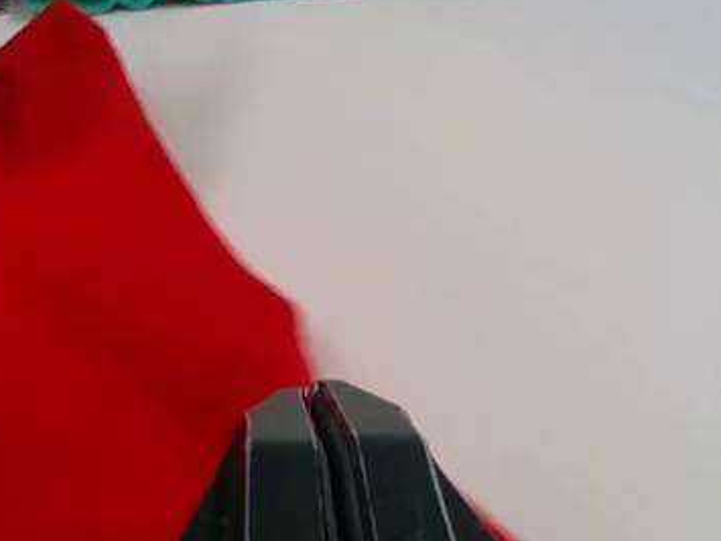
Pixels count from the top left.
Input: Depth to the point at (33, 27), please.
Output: 27.2cm
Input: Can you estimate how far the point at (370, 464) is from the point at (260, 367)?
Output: 8.1cm
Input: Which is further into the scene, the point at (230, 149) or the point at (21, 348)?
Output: The point at (230, 149)
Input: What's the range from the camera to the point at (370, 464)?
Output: 7.0cm
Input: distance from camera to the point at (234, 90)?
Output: 29.2cm
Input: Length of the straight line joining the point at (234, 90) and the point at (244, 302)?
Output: 14.7cm
